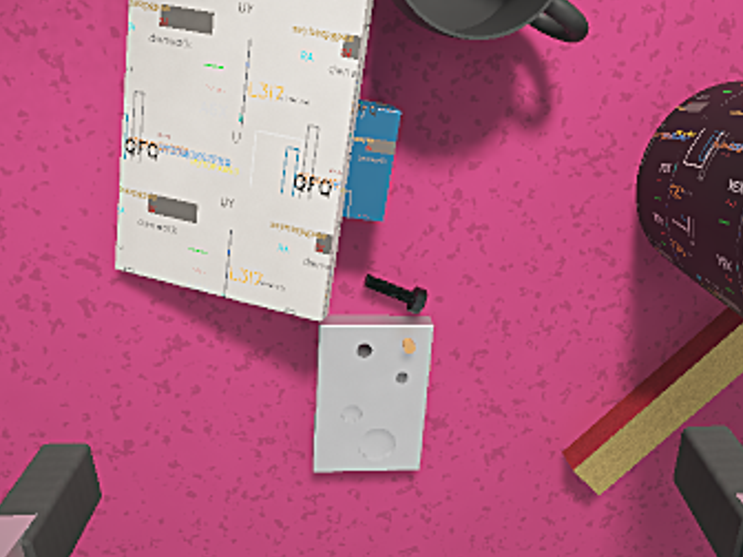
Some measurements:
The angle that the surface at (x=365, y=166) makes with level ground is 0 deg.
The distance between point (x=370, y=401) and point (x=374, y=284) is 0.071 m.
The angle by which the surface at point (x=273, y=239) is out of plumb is 68 deg.
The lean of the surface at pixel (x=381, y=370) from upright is 90 deg.
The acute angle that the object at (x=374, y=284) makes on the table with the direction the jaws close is 26 deg.
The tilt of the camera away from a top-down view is 21 deg.
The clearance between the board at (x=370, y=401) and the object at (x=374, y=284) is 0.005 m.
